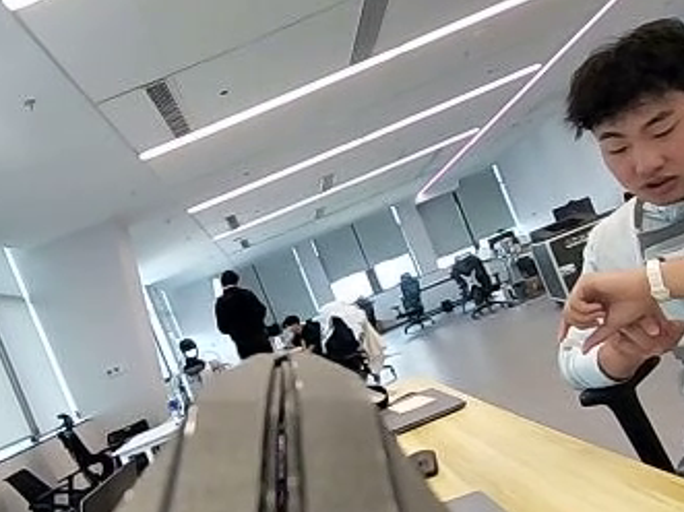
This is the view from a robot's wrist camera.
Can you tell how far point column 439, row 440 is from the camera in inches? ~52.5 inches.
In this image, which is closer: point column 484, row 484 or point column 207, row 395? Point column 207, row 395.
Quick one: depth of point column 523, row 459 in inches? ~41.2 inches.
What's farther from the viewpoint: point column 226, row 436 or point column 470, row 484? Point column 470, row 484.
